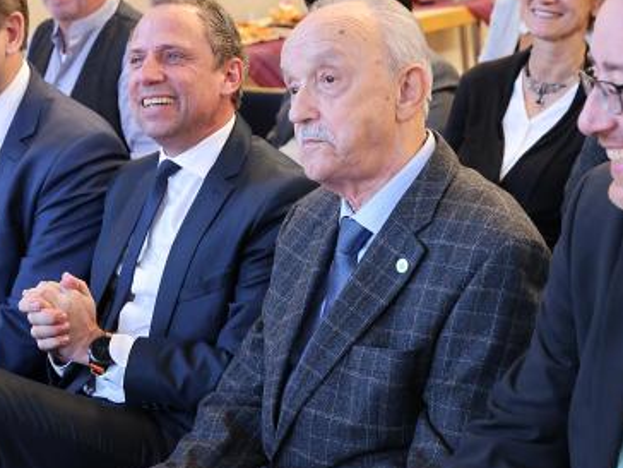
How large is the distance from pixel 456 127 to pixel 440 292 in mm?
1429

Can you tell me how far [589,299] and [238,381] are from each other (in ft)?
2.54

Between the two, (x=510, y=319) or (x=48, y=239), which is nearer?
(x=510, y=319)

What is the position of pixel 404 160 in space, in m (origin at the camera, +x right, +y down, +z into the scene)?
(0.14, -0.11, 2.39)

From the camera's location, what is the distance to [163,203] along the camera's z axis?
295 cm

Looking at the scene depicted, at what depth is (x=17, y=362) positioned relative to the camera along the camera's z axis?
9.75ft

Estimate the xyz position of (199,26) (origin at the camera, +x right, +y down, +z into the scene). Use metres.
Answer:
(-0.21, -0.39, 2.94)

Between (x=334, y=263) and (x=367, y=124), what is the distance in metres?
0.23

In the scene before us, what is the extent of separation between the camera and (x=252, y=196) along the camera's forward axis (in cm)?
278

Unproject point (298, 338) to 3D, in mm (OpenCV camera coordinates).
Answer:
(-20, 160, 2384)

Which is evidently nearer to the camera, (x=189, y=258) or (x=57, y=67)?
(x=189, y=258)

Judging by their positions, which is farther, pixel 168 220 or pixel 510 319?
pixel 168 220

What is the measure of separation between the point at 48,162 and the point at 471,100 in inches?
40.1

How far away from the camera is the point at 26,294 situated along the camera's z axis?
9.24 feet

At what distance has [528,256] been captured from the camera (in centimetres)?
223

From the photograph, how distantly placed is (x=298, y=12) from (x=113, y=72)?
2598mm

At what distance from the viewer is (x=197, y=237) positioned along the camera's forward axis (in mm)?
2783

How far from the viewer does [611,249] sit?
1916 mm

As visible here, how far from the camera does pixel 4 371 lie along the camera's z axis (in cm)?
261

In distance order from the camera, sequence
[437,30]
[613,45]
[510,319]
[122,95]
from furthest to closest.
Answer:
[437,30], [122,95], [510,319], [613,45]

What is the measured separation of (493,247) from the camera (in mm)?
2219

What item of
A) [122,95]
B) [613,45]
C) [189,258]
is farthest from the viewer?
[122,95]

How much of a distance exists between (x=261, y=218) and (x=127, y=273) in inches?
12.9
